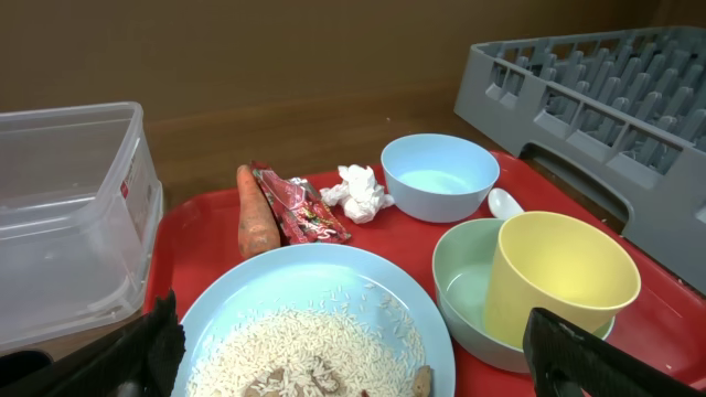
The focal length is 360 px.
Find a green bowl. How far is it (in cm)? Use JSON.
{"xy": [464, 249], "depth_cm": 29.7}
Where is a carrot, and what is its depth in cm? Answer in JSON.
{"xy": [258, 232], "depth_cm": 30.0}
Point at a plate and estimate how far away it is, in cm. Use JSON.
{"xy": [292, 276], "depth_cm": 29.6}
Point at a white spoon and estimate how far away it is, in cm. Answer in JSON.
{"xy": [499, 203], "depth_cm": 37.2}
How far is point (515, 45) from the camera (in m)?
0.557
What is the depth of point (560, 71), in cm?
59.7
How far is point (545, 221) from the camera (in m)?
0.238
